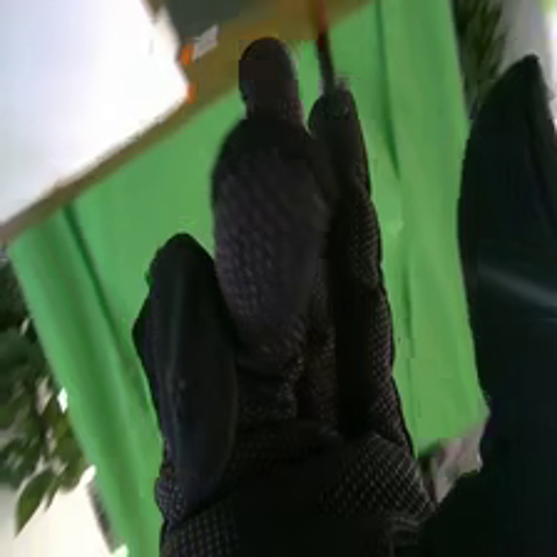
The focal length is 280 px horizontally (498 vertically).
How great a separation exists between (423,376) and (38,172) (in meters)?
1.486

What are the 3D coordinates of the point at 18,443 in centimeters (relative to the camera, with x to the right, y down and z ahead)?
(-210.0, 75.4, 223.3)

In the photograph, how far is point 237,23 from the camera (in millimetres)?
251

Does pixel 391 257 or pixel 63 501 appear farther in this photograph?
pixel 63 501

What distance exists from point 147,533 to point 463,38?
9.634 ft

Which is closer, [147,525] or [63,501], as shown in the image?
[147,525]

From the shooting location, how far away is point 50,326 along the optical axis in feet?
3.743

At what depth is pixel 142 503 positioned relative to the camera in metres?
1.278

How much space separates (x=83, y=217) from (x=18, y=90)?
1193 millimetres

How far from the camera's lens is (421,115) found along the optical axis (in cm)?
125.4

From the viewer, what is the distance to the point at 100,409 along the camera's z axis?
1.213 metres

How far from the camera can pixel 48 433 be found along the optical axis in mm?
2345

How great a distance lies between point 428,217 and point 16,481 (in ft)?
10.279

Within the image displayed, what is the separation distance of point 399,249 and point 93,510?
328.8 centimetres

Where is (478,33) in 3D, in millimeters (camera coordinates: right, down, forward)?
(1626, -1125, 2289)

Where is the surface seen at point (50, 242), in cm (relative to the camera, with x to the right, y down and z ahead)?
(-94.5, -7.8, 114.2)

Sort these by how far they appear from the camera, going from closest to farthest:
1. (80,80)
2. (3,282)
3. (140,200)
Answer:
1. (80,80)
2. (140,200)
3. (3,282)

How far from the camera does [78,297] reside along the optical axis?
1.184 m

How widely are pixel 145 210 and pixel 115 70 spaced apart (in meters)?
1.078

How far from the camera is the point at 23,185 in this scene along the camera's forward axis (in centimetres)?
27.1

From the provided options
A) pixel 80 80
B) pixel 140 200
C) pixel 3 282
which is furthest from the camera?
pixel 3 282

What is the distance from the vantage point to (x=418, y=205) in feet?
4.198
